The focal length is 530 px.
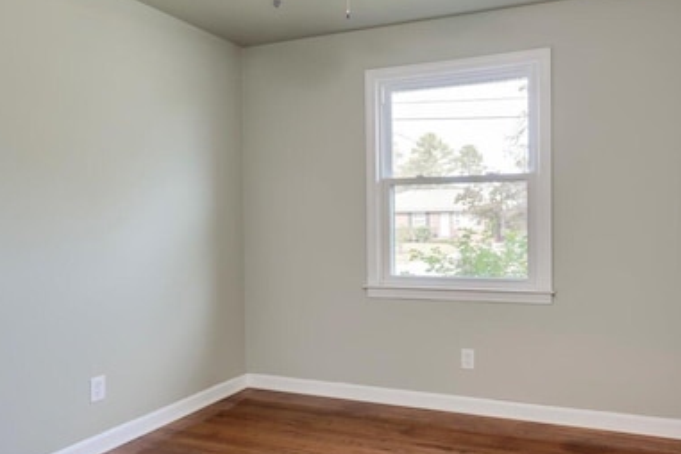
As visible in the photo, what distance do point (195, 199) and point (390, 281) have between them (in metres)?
1.36

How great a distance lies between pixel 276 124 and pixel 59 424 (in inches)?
84.8

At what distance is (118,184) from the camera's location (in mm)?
3073

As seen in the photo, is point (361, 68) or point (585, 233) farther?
point (361, 68)

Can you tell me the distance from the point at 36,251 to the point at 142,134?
86 cm

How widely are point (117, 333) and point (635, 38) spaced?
128 inches

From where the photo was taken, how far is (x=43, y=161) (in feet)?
8.91

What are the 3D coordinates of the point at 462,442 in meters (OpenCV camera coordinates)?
(0.67, 1.16, 2.80)

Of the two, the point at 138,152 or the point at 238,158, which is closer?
the point at 138,152

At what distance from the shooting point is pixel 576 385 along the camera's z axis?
2875 mm

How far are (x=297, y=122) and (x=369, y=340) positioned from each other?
1.57 metres

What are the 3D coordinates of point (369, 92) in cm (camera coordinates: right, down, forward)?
(20, -89, 344)

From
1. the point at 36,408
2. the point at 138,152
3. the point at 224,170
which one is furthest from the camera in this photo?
the point at 224,170

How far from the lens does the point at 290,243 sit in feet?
12.4

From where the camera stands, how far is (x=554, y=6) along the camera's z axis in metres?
2.85

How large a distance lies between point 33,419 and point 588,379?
281 cm

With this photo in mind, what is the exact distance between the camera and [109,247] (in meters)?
3.03

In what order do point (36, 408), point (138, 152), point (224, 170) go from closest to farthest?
point (36, 408), point (138, 152), point (224, 170)

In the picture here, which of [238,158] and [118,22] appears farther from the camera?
[238,158]

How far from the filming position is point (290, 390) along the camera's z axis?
12.5 feet

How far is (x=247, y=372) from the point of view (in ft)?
13.0

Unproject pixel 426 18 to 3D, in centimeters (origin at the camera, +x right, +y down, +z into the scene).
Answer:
(55, -130, 322)

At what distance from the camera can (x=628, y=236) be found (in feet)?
8.89
